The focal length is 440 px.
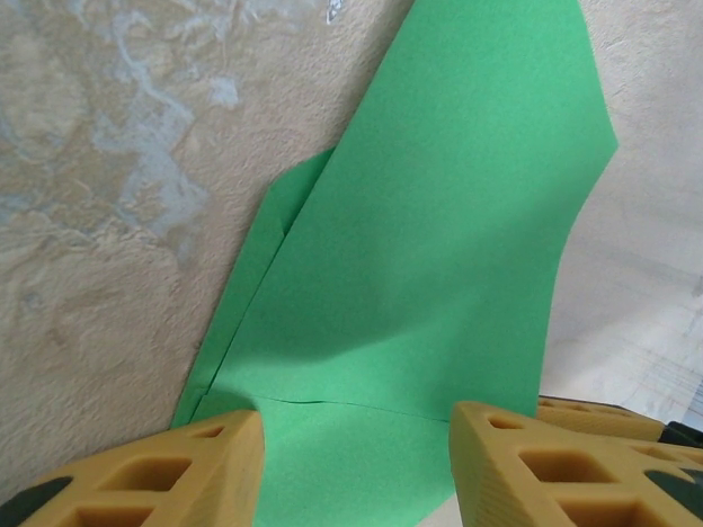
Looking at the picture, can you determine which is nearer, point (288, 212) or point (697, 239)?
point (288, 212)

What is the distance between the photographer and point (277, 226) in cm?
7.9

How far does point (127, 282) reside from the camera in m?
0.066

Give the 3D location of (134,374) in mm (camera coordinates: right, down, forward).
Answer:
(-36, 18, 72)

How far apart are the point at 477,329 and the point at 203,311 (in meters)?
0.080

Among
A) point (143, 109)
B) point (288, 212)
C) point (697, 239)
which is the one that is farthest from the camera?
point (697, 239)

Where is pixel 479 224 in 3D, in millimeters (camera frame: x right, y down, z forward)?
(31, -10, 108)

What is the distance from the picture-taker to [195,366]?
0.259 feet

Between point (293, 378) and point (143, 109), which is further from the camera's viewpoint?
point (293, 378)

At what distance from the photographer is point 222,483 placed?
0.227ft

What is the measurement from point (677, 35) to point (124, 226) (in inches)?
7.17

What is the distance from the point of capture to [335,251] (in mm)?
85

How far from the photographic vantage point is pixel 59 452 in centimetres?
6.9

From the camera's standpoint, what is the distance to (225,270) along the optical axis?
76mm

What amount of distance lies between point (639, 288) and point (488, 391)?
0.144 m

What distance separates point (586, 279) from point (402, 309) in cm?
11.2

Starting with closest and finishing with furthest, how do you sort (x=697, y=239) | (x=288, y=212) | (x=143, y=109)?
(x=143, y=109), (x=288, y=212), (x=697, y=239)

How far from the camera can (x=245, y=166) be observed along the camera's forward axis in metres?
0.071

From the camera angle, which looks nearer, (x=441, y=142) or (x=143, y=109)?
(x=143, y=109)

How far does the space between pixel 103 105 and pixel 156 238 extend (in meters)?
0.020

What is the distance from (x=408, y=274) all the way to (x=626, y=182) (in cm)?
12.1

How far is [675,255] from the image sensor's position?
0.801ft

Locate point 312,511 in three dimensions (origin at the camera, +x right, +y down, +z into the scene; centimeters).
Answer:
(-1.0, 6.4, 11.2)
